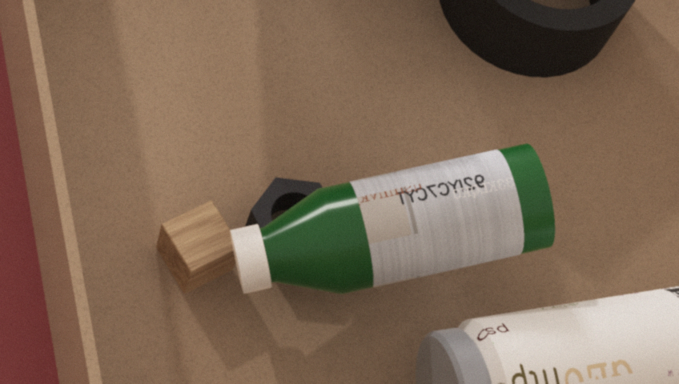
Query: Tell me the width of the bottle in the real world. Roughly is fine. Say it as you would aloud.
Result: fifty millimetres
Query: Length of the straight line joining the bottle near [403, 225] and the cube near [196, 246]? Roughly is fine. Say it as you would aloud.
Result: one hundred millimetres
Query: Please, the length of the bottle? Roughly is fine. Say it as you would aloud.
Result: one hundred forty-five millimetres
